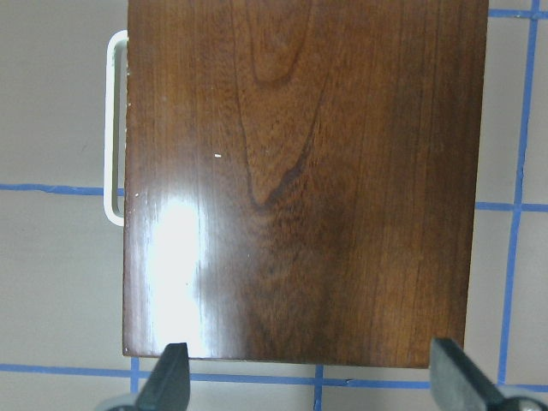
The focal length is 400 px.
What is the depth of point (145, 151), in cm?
28.8
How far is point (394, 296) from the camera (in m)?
0.30
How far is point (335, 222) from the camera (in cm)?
29.2
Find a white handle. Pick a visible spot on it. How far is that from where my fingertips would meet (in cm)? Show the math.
Where the fingertips would meet: pixel (307, 349), depth ≈ 16.0 cm
White handle: pixel (118, 40), depth ≈ 33.3 cm
Forward = object depth − fingertip depth = 33.3 − 16.0 = 17.3 cm
Right of the fingertips ≈ -14.5 cm
Down from the fingertips ≈ -19.7 cm
Distance = √(forward² + right² + down²) = √(17.3² + (-14.5)² + (-19.7)²) = 30.0 cm
